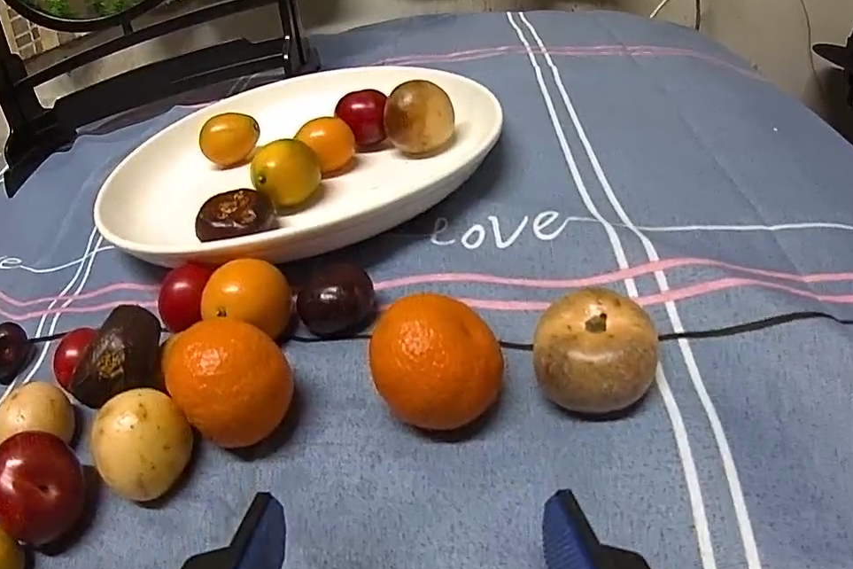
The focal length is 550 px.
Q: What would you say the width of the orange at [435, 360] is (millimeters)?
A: Looks like 39 mm.
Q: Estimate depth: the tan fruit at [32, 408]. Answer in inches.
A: Roughly 7.1 in.
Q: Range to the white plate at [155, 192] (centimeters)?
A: That's 32.3 cm.
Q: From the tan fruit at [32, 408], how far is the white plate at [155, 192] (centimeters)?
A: 19.6 cm or so.
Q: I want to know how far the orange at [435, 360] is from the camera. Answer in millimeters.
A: The camera is 158 mm from the orange at [435, 360].
